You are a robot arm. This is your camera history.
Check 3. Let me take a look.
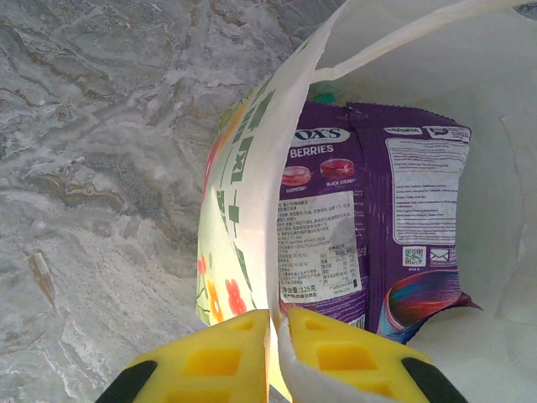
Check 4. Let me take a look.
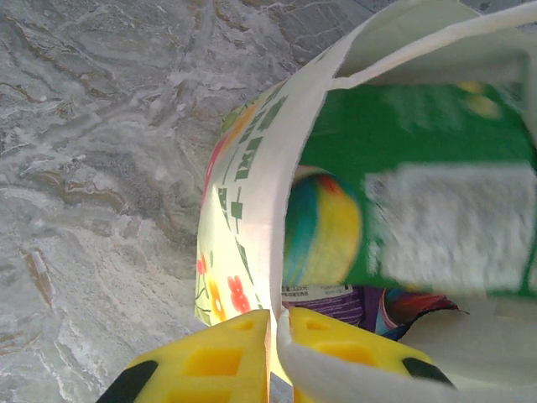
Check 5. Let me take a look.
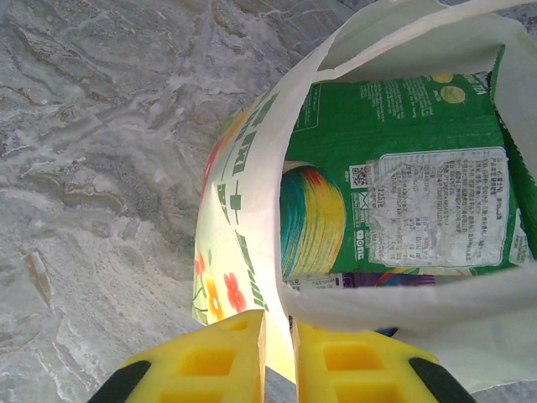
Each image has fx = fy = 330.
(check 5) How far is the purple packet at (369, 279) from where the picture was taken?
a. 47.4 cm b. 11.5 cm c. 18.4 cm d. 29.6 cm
c.
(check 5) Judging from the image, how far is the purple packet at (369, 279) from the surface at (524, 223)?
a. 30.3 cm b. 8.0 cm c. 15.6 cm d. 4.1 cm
b.
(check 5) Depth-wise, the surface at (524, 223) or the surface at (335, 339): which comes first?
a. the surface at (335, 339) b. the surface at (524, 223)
a.
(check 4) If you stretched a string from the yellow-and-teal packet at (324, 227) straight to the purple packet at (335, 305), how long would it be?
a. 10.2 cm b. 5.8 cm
b.
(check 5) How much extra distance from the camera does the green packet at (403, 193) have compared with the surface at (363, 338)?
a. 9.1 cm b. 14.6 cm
a.
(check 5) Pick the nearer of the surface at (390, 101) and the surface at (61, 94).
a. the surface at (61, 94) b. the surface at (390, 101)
b.
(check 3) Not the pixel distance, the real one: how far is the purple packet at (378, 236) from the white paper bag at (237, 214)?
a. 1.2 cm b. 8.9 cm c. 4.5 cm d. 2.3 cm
b.
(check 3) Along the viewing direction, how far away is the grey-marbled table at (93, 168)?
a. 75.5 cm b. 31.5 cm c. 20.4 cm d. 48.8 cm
b.
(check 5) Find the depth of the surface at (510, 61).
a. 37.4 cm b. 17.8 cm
b.
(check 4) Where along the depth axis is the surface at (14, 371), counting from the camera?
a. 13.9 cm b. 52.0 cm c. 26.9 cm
c.
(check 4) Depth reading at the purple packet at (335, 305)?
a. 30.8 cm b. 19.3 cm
b.
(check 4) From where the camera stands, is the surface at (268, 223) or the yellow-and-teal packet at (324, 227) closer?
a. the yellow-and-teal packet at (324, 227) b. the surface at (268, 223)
b.
